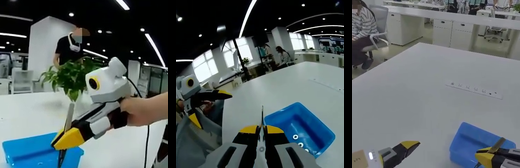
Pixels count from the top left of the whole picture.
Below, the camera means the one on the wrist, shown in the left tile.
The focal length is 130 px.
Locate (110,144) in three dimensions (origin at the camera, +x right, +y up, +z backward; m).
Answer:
(0.107, -0.209, -0.443)

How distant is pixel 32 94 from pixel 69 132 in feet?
3.414

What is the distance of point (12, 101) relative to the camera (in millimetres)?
814

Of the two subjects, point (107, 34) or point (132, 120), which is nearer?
point (132, 120)

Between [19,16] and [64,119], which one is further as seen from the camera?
[19,16]

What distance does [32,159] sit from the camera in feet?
0.923

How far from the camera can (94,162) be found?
0.323 metres

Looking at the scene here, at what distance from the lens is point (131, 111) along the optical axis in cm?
24.2

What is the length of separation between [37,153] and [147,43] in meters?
4.936

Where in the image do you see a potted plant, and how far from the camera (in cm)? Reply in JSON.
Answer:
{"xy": [70, 75], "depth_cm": 76.1}

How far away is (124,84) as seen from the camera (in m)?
0.244

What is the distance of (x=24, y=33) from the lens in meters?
4.637

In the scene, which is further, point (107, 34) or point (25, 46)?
point (25, 46)

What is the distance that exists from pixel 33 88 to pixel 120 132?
277.9 centimetres

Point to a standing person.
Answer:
(74, 47)

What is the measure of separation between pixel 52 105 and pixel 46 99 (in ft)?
0.552

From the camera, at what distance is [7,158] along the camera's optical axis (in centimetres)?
20.6

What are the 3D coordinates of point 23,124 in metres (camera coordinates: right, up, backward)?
(-0.251, -0.165, -0.493)

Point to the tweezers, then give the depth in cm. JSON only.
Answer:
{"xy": [69, 117], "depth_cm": 22.1}

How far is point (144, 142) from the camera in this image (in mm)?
489
